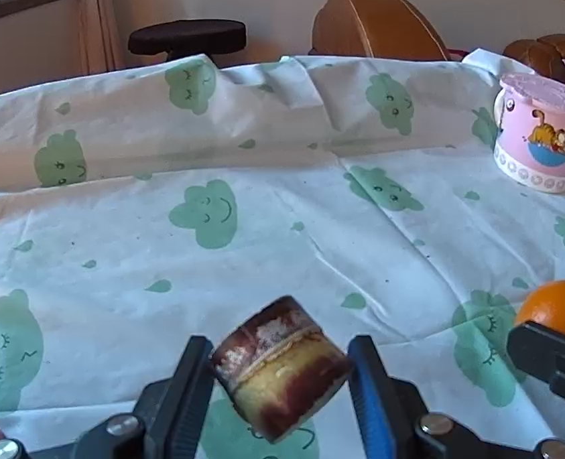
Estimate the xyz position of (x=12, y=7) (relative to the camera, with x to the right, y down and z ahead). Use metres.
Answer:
(-1.147, -0.964, 1.278)

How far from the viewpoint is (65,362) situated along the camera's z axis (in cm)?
16.1

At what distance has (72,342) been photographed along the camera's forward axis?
0.171 meters

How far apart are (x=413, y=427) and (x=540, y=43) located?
264.2 cm

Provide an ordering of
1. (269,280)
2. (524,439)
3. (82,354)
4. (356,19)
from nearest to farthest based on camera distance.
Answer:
(524,439) < (82,354) < (269,280) < (356,19)

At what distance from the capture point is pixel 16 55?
138.6 cm

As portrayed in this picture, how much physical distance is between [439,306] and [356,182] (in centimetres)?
12.6

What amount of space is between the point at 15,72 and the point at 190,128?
1.649 metres

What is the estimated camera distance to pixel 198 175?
292 mm

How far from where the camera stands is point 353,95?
344 mm

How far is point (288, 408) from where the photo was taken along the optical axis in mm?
92

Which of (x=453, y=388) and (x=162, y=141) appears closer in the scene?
(x=453, y=388)

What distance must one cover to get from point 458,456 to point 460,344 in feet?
0.407

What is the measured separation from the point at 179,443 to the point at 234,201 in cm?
20.4

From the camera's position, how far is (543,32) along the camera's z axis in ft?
6.715

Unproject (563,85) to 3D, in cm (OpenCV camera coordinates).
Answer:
(27.8, -14.6, 31.9)

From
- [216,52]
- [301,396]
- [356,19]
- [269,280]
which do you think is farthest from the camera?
[216,52]

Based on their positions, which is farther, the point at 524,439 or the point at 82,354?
the point at 82,354

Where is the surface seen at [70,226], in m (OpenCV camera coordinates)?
(-0.138, -0.003, 0.243)

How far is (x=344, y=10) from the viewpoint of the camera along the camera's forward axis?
1304 mm

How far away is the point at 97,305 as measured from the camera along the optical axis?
191 mm

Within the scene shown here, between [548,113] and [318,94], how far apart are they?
0.196 m

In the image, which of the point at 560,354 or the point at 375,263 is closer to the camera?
the point at 560,354
